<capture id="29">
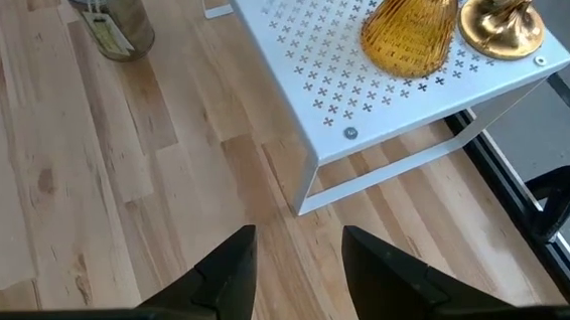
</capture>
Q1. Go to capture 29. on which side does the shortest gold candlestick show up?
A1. right

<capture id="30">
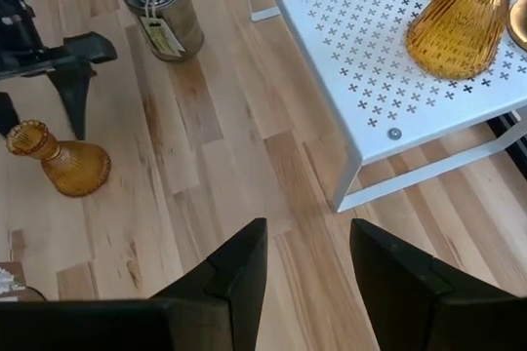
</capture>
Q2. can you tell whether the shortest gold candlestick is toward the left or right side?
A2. left

